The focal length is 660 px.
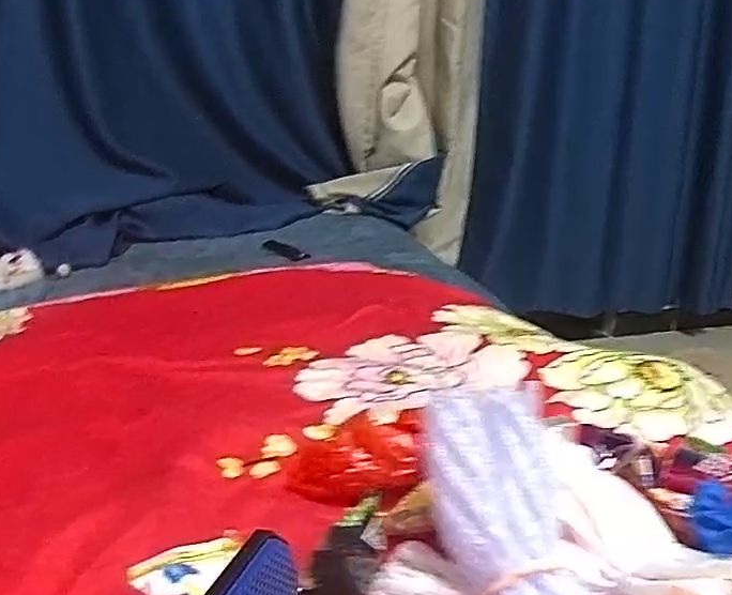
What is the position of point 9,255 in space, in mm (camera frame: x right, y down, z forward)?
(-768, -104, 1249)

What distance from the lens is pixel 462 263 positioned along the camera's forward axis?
2023 millimetres

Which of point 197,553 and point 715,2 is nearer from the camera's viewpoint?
point 197,553

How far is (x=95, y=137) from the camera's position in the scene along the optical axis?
150.8cm

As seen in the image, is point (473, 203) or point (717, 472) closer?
point (717, 472)

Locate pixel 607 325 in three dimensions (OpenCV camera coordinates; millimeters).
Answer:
(849, 95, 2220)

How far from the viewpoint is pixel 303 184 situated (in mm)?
1742

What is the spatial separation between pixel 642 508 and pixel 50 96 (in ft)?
5.33

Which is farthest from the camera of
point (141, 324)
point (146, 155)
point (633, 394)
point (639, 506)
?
point (146, 155)

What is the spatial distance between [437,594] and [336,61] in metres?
1.59

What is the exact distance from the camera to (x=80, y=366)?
49.7 cm

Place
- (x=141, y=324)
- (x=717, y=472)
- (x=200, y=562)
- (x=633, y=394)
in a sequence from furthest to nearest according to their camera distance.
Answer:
1. (x=141, y=324)
2. (x=633, y=394)
3. (x=717, y=472)
4. (x=200, y=562)

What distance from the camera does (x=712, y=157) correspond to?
202.1cm

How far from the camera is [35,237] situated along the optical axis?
136.8cm

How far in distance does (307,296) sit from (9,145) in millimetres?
1166

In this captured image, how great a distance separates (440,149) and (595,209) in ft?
2.02

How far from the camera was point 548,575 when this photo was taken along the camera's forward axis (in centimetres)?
18.9

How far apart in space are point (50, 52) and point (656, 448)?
1.61 meters

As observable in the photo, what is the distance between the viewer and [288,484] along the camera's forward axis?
346mm

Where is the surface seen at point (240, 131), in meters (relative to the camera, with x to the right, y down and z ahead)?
(-0.349, -0.436, 1.699)

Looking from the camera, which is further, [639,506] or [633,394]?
[633,394]

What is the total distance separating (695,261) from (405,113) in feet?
4.00

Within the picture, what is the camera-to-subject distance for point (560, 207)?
6.516ft
